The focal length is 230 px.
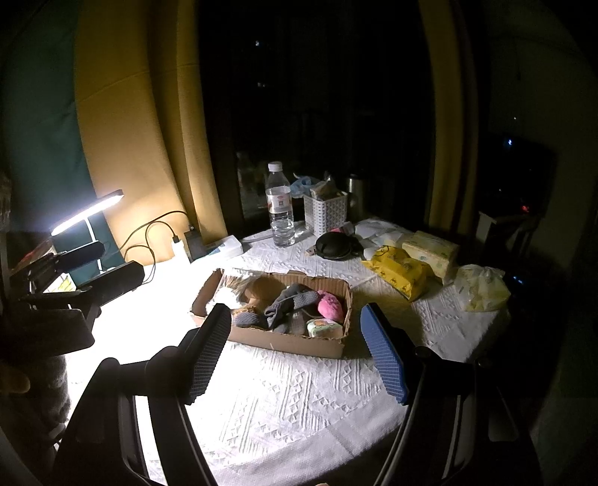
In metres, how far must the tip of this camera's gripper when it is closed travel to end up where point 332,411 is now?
0.242

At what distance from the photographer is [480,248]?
894mm

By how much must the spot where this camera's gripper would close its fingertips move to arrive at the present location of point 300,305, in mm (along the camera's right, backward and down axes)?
(6, -241, 65)

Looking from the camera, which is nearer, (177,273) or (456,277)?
(456,277)

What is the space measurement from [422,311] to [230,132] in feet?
2.040

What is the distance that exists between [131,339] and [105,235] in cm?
27.9

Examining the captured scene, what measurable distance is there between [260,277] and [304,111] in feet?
1.655

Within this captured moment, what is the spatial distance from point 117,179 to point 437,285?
0.763 meters

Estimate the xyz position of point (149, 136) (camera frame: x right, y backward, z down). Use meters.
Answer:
(-0.308, -0.371, -0.224)

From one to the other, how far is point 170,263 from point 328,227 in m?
0.455

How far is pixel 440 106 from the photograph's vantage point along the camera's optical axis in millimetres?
580

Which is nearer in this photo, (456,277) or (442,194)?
(456,277)

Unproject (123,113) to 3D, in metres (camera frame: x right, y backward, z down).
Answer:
(-0.351, -0.309, -0.263)

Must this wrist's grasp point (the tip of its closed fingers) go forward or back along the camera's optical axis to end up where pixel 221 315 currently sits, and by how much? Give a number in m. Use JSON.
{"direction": "back", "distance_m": 0.024}

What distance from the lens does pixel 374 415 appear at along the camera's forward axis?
9.56 inches

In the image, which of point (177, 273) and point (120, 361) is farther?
point (177, 273)

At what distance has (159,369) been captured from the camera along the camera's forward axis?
0.063m

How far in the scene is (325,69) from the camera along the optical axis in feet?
1.834

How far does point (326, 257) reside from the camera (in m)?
0.549

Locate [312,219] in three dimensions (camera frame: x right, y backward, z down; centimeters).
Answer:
(4.6, -65.9, -6.9)

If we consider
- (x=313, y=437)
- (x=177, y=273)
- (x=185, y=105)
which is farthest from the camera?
(x=177, y=273)

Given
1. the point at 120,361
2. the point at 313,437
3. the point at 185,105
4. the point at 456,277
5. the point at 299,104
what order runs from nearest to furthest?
the point at 313,437, the point at 120,361, the point at 185,105, the point at 456,277, the point at 299,104

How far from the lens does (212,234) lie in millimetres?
605

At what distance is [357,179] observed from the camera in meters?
0.644

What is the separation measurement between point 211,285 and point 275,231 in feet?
0.796

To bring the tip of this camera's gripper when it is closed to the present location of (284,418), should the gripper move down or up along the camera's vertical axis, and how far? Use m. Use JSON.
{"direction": "down", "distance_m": 0.208}

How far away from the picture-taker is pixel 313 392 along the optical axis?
288mm
